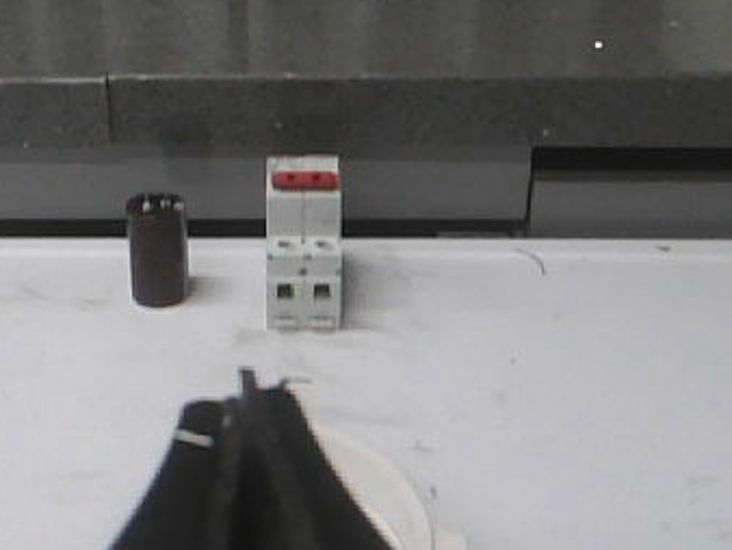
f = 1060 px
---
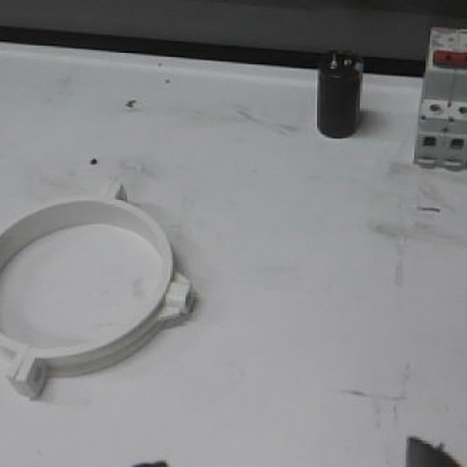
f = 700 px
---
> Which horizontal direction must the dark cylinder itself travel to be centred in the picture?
Left
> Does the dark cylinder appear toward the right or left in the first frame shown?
Left
